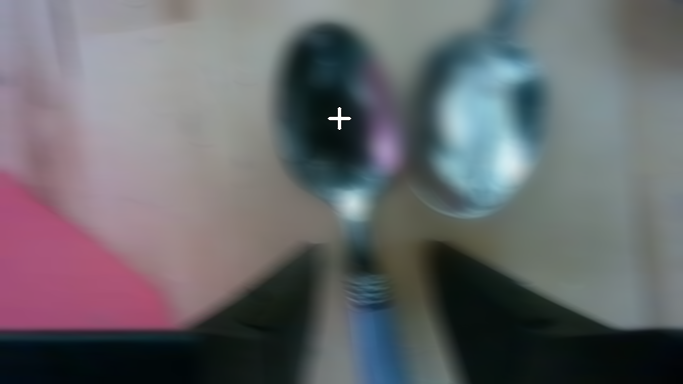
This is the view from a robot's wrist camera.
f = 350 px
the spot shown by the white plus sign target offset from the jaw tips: 0.011 metres to the left; 0.043 metres up; 0.000 metres back
